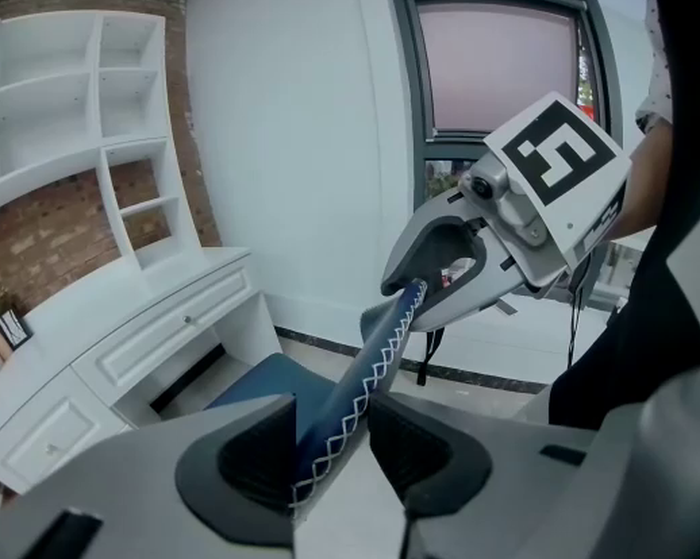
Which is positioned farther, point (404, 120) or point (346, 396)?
point (404, 120)

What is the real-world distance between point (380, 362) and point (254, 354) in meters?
1.122

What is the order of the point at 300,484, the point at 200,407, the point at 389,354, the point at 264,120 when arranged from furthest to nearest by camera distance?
the point at 200,407 → the point at 264,120 → the point at 389,354 → the point at 300,484

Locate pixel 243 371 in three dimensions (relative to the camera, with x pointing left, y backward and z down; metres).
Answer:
(0.655, -1.090, 0.574)

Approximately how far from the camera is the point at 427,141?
31.37 inches

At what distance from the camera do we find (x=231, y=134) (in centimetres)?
83.4

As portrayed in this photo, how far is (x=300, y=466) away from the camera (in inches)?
2.51

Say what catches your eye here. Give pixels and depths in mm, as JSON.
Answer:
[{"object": "blue backrest", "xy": [361, 367], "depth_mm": 103}, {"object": "desk", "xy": [158, 317], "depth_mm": 384}]

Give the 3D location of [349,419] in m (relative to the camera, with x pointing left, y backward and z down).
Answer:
(-0.001, -0.084, 0.066)

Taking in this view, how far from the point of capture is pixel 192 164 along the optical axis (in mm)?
926

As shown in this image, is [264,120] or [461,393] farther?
[461,393]

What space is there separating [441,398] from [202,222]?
165.8 cm

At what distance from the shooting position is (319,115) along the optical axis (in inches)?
26.55

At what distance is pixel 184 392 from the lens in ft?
2.961

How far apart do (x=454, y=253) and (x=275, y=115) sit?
0.959m

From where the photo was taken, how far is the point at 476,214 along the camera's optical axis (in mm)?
149

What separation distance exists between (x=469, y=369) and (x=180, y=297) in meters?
1.208

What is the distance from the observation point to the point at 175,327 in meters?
0.423
